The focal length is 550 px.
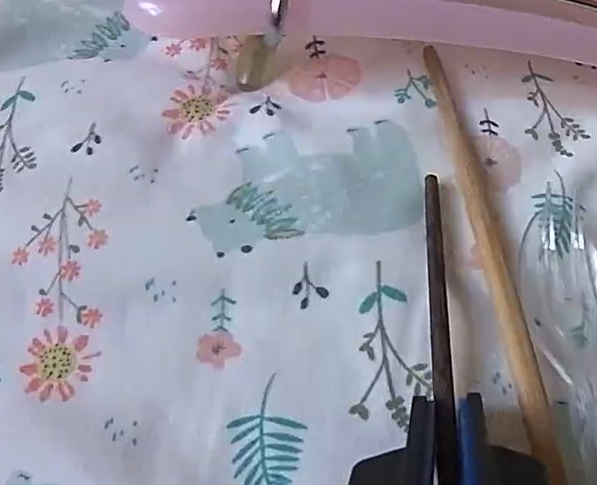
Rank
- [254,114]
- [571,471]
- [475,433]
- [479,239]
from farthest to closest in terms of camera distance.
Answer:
[254,114]
[479,239]
[571,471]
[475,433]

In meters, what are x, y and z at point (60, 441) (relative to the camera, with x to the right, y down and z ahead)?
(-0.061, 0.046, 0.120)

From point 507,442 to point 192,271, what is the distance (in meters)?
0.092

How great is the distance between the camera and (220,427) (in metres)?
0.125

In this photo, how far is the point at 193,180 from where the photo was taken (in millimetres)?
154

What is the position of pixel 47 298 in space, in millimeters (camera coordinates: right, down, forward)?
(-70, 14, 138)

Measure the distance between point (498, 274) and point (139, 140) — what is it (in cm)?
11.2

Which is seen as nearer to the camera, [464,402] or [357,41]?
[464,402]

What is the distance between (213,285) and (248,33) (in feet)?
0.235

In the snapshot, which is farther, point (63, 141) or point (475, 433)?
point (63, 141)

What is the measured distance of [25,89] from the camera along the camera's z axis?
0.167m

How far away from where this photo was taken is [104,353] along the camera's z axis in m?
0.133

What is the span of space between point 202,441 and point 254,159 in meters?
0.079

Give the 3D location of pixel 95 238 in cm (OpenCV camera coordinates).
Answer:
(-5.7, -0.2, 14.4)

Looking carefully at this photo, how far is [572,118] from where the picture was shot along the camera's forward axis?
17.2 cm

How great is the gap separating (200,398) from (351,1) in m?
0.114

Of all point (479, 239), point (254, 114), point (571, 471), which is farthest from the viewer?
point (254, 114)

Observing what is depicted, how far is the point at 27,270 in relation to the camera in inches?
5.49

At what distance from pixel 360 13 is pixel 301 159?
1.80 inches

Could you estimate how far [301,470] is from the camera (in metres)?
0.121

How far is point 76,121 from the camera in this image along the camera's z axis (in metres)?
0.162

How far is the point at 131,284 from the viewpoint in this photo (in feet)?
0.460

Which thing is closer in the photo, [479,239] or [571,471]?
[571,471]
